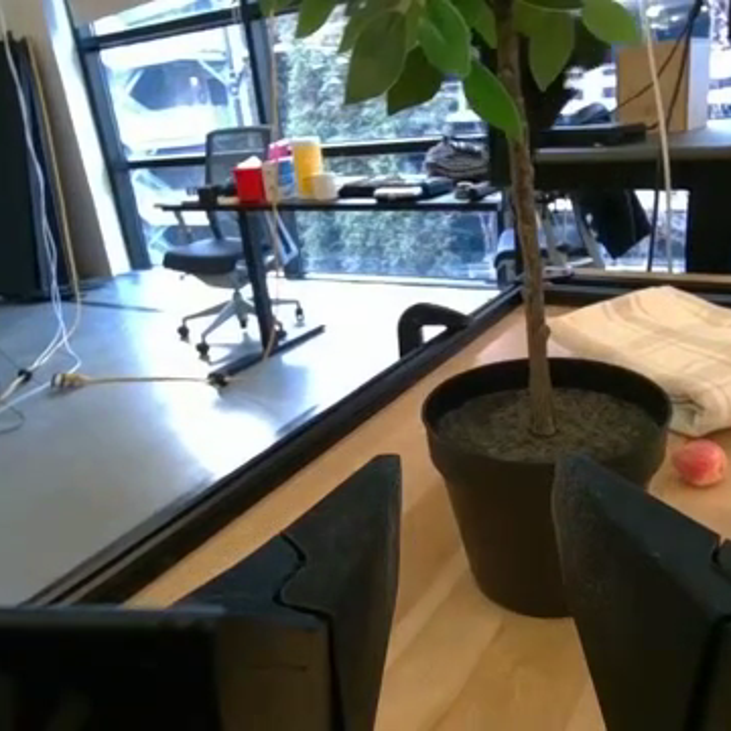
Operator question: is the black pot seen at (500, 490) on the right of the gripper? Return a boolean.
true
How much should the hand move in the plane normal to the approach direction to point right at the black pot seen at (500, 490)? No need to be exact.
2 cm to the right; 9 cm down
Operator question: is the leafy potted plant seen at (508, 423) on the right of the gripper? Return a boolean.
true
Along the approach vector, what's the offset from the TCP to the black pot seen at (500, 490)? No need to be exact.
approx. 15 cm
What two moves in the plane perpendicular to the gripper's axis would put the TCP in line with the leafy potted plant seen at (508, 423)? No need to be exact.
3 cm to the right; 8 cm down
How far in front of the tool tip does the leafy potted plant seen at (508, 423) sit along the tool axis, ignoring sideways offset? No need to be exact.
approx. 21 cm
